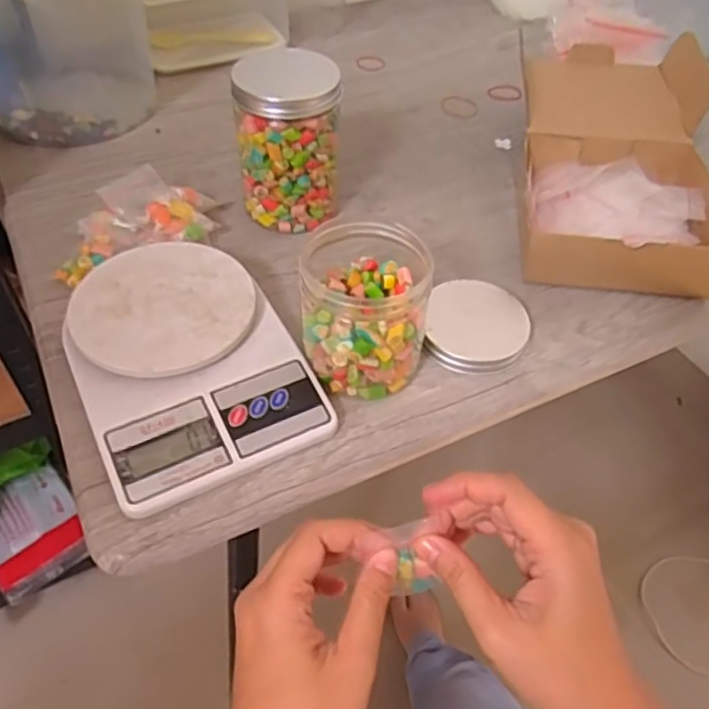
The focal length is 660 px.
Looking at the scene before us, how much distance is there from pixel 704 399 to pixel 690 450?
0.397 feet

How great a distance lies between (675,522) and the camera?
4.847 ft

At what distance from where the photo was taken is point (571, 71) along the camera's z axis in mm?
729

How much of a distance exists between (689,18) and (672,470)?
37.33 inches

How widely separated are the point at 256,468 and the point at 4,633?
93.7 centimetres

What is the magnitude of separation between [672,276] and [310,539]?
1.321 feet

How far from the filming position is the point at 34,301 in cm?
55.7

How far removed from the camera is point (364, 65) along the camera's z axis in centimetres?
82.7

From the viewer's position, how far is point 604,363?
515 millimetres

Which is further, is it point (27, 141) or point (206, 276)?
point (27, 141)

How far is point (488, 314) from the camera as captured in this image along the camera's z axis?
52.0 cm

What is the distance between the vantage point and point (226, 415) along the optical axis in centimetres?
44.8

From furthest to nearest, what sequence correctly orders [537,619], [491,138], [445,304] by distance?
[491,138]
[445,304]
[537,619]

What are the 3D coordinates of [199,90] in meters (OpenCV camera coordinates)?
(-0.179, -0.304, 0.763)

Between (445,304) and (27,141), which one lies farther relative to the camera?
(27,141)

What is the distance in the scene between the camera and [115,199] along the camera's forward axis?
0.58 metres

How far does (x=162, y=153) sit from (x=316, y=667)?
56.9 cm

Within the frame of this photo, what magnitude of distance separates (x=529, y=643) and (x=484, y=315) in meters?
0.29

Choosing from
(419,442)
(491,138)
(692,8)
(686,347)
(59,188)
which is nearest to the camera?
(419,442)

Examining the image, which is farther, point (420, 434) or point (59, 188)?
point (59, 188)

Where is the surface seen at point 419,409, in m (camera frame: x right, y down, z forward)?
(0.047, 0.039, 0.476)

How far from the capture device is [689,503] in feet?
4.76

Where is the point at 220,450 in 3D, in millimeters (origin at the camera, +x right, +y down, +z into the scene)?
(-88, 63, 433)
